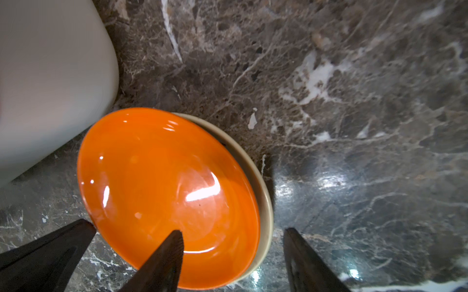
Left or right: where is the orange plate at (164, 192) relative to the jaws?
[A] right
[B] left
[B]
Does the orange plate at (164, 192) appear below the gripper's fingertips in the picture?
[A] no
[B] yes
[A]
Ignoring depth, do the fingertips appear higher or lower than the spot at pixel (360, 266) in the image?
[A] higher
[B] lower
[A]
